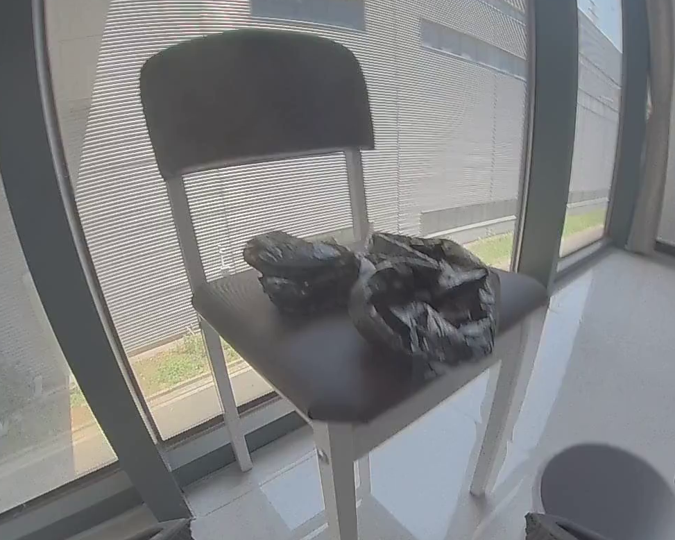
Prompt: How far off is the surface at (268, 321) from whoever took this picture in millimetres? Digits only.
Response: 368

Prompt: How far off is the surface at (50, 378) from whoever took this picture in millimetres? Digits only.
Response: 528

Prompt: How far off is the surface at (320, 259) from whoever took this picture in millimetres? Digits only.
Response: 375

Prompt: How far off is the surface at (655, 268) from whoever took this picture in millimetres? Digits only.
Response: 1862

